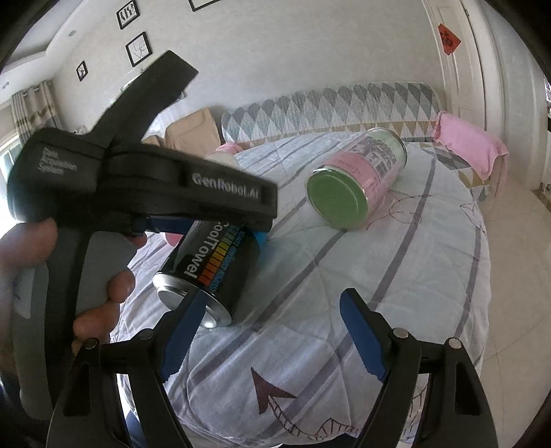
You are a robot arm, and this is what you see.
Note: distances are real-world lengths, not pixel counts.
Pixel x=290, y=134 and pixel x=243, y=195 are 1.288 meters apart.
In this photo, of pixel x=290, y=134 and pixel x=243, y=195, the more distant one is pixel x=290, y=134.
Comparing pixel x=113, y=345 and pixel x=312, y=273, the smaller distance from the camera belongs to pixel x=113, y=345.
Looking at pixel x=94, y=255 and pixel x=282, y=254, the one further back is pixel x=282, y=254.
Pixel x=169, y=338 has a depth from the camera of 0.069 meters.
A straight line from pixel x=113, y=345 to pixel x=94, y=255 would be 0.039 meters long.
